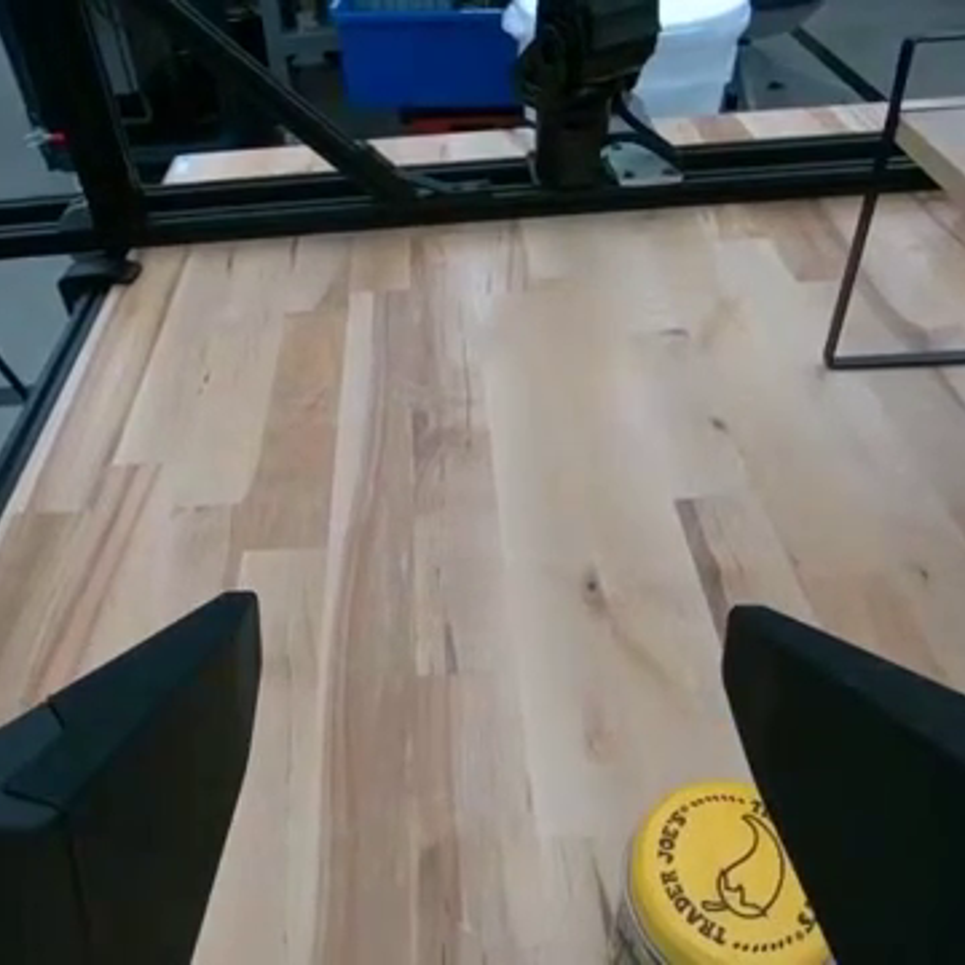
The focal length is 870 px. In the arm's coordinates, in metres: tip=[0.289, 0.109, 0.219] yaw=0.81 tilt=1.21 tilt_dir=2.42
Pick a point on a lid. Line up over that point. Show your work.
Lid: at (719, 896)
Where the gripper would land: below the image
Gap right in the image: about 0.046 m
Gap up in the image: about 0.017 m
Image right, in the arm's axes = (cos(yaw), sin(yaw)) = (cos(0.81), sin(0.81)) = (0.689, 0.724)
Image up, in the arm's axes = (-sin(yaw), cos(yaw)) = (-0.724, 0.689)
Move = gap right * image right + gap up * image up = 0.046 * (0.689, 0.724) + 0.017 * (-0.724, 0.689) = (0.019, 0.045) m
New position = tip + move = (0.289, 0.109) + (0.019, 0.045) = (0.308, 0.154) m
Distance to move = sqrt(0.019^2 + 0.045^2) = 0.049 m
Lined up to begin with (within 0.02 m)? 0.049 >= 0.02, so no
